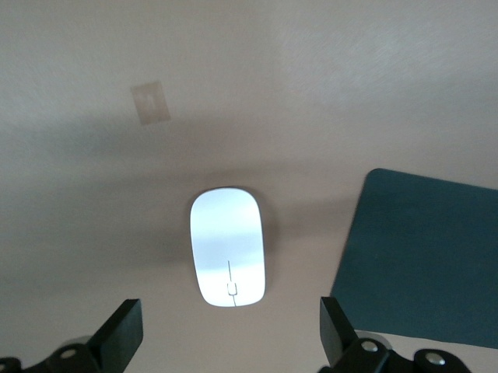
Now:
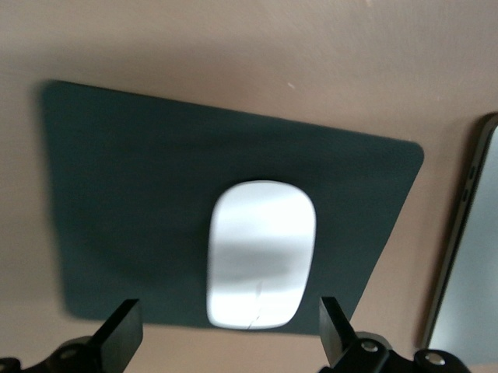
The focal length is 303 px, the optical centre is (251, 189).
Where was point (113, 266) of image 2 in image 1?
[370, 285]
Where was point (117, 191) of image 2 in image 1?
[391, 233]
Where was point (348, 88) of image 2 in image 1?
out of view
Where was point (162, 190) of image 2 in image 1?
[418, 233]
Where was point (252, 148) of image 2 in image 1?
[479, 208]
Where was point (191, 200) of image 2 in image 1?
[434, 240]
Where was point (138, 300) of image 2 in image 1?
on the gripper
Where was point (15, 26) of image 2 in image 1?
[372, 142]
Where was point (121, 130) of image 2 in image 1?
[407, 196]
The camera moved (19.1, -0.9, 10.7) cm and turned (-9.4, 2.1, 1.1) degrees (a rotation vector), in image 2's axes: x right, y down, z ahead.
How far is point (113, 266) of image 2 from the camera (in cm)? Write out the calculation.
In image 1: (370, 285)
Lens distortion: small
With the camera's turn undone = (370, 285) rotated by (9.4, -2.1, -1.1) degrees = (355, 230)
Parallax in x = 355 - 113 = 242 px
Pixels from centre = 355 - 251 = 104 px
Depth = (focal length · move right - pixels from centre · move ahead) / parallax = (303 · 19.1 - 104 · 10.7) / 242 = (5787.3 - 1112.8) / 242 = 4674.5 / 242 = 19.3 cm
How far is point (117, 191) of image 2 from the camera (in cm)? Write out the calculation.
In image 1: (391, 233)
Lens distortion: small
With the camera's turn undone = (391, 233) rotated by (9.4, -2.1, -1.1) degrees = (377, 180)
Parallax in x = 377 - 117 = 260 px
Pixels from centre = 377 - 251 = 126 px
Depth = (focal length · move right - pixels from centre · move ahead) / parallax = (303 · 19.1 - 126 · 10.7) / 260 = (5787.3 - 1348.2) / 260 = 4439.1 / 260 = 17.1 cm
